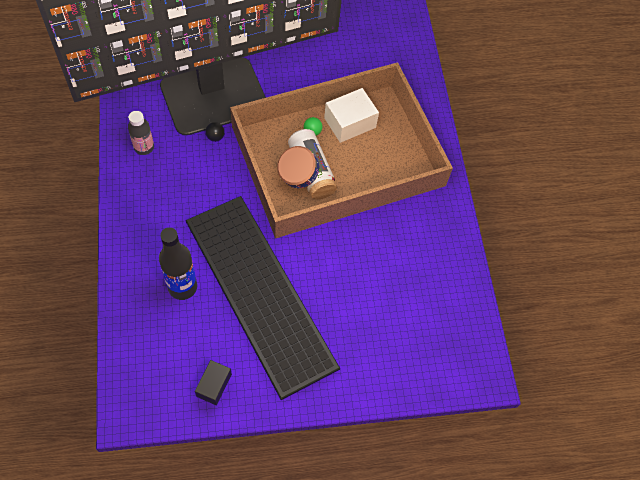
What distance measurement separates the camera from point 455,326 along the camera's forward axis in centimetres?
157.4

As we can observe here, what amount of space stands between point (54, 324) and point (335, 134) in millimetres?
1000

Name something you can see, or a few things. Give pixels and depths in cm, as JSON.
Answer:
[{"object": "bottle", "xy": [177, 266], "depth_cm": 143.7}, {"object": "box", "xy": [213, 382], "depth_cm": 145.5}]

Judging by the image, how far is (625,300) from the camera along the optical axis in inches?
90.42

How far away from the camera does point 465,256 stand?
1646 mm

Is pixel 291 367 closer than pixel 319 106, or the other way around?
pixel 291 367

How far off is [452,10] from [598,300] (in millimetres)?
1162

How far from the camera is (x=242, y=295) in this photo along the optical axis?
5.122 ft

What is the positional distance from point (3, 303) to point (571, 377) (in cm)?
161.3

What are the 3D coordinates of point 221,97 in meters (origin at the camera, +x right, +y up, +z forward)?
(-0.227, 0.328, 1.786)

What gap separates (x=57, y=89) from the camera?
2529mm

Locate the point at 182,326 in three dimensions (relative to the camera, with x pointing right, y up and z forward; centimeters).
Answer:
(-27.3, -17.2, 154.3)

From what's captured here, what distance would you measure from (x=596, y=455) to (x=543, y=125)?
107.2 cm

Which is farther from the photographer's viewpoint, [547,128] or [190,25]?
[547,128]

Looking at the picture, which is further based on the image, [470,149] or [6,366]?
[470,149]

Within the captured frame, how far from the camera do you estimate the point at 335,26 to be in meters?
1.74

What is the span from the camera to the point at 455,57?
2.68 meters

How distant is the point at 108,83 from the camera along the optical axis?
1.62m
